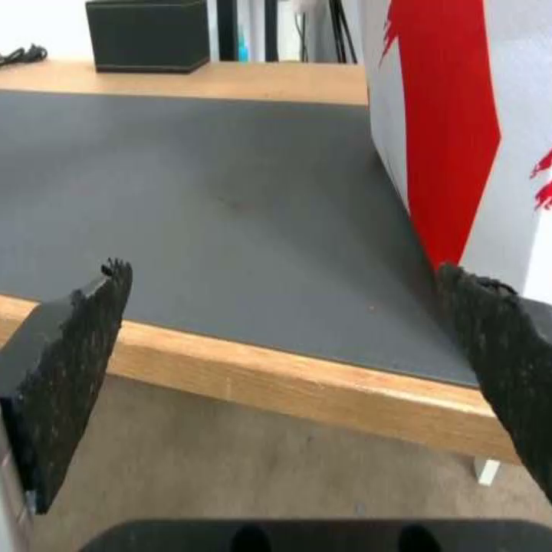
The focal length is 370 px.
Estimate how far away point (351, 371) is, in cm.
19.4
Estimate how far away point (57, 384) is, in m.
0.085
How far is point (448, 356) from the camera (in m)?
0.195
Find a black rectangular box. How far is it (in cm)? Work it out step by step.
Pixel: (147, 34)
Edge pixels: (90, 36), (208, 36)
Size in the image = 208 - 90 = 118 px
Real size ≈ 22.7 cm
Distance = focal length × real size / size in the image = 370 × 22.7 / 118 = 71.2 cm
